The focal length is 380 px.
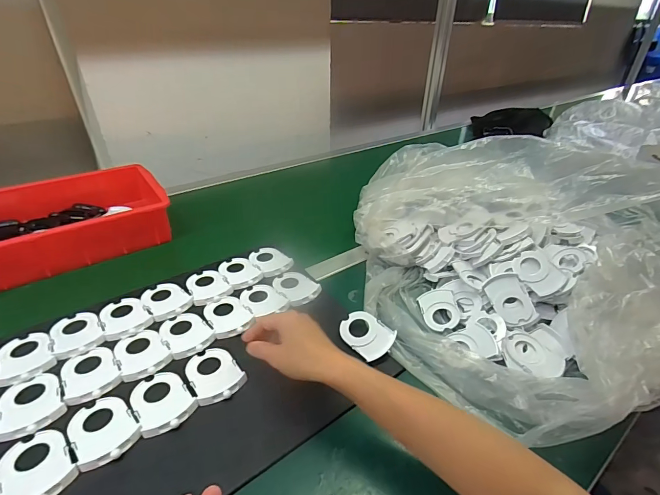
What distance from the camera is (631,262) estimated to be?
0.475m

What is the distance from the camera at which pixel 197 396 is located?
1.499 ft

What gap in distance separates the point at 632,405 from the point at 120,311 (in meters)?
0.658

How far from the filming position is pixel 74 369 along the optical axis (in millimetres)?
496

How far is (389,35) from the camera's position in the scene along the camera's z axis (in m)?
1.937

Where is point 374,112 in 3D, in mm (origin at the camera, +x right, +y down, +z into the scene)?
(270, -790, 2188)

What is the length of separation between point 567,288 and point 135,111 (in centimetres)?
117.5

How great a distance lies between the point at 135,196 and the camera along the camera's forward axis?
2.798 feet

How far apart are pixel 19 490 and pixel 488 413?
482 millimetres

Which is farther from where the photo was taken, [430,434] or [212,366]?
[212,366]

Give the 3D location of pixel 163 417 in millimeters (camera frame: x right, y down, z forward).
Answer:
(-184, 190, 438)

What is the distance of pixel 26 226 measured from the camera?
723mm

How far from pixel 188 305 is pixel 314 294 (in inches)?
7.41

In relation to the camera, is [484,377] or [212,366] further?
[212,366]

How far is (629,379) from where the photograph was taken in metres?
0.364

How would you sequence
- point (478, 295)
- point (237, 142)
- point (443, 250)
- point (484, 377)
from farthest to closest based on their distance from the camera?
point (237, 142), point (443, 250), point (478, 295), point (484, 377)

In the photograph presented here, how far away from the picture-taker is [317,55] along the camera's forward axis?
1310mm

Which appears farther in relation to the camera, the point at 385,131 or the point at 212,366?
the point at 385,131

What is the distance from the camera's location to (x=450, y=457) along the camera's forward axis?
32.9cm

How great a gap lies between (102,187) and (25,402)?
494 millimetres

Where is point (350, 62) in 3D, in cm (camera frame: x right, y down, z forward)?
(12.4, -103.5, 209.8)

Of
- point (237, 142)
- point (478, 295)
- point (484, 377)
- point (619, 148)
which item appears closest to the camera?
point (484, 377)

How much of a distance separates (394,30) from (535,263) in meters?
1.768
